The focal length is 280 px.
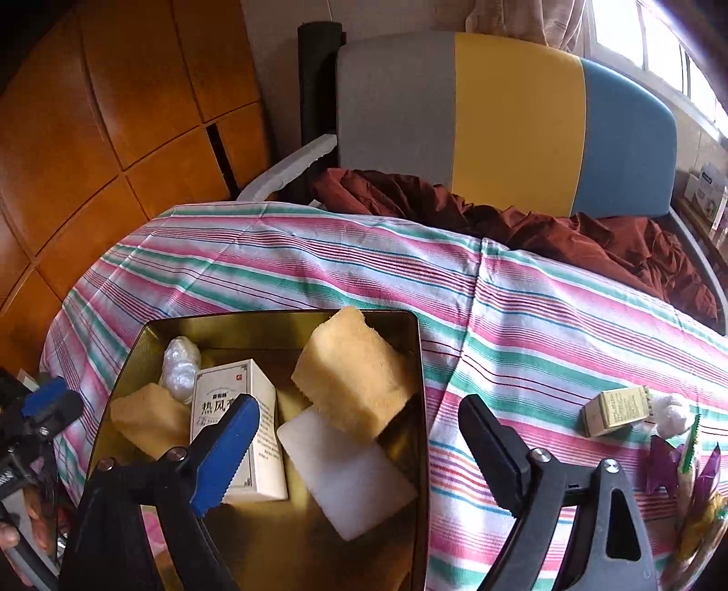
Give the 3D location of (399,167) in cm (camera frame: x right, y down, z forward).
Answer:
(12.6, -45.6, 76.0)

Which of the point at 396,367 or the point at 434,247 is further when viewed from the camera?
the point at 434,247

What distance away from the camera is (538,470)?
2.39 inches

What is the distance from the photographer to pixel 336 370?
0.158 meters

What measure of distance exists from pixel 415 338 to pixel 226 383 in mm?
134

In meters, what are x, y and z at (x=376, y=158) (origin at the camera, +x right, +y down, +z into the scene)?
(0.056, -0.495, 0.771)

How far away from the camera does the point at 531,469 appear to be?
63 mm

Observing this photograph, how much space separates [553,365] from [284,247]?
1.094 feet

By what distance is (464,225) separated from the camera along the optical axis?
348 millimetres

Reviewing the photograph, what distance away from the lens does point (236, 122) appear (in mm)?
861

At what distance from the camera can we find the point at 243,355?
0.252 m

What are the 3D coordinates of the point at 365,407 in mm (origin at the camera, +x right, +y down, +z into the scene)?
(4, 50, 150)

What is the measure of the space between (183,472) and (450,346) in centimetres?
20.2

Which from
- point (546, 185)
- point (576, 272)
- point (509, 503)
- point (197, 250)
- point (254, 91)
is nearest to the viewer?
point (509, 503)

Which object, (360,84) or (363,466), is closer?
(363,466)

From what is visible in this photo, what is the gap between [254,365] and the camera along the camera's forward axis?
7.42 inches

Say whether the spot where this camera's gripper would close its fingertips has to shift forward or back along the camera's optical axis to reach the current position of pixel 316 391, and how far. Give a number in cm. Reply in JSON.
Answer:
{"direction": "forward", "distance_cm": 4.2}

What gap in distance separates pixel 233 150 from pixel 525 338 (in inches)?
46.39

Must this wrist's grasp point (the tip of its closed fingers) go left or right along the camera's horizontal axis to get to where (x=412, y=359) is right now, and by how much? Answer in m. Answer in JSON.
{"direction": "right", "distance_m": 0.034}

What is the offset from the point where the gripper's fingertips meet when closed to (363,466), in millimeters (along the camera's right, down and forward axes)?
(3, 59, 32)

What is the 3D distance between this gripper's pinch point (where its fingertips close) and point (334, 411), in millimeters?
47

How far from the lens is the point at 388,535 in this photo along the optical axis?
0.143 meters

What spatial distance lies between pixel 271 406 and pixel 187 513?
0.503ft

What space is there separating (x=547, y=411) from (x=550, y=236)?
22.3 centimetres

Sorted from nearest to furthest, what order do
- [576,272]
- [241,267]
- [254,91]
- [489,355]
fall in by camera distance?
[489,355], [576,272], [241,267], [254,91]

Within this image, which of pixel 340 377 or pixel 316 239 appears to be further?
pixel 316 239

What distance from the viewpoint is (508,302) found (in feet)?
0.833
